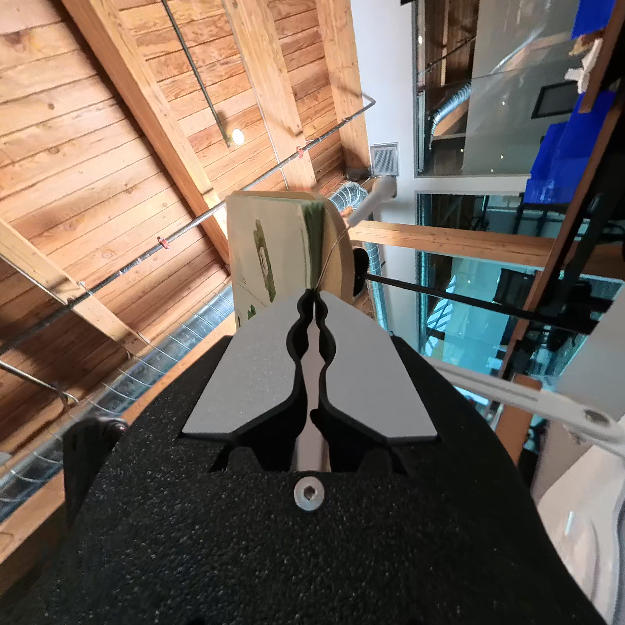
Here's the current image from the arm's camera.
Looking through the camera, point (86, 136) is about 186 cm away.
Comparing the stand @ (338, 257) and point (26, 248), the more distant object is point (26, 248).
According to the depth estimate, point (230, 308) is 221 cm from the camera.
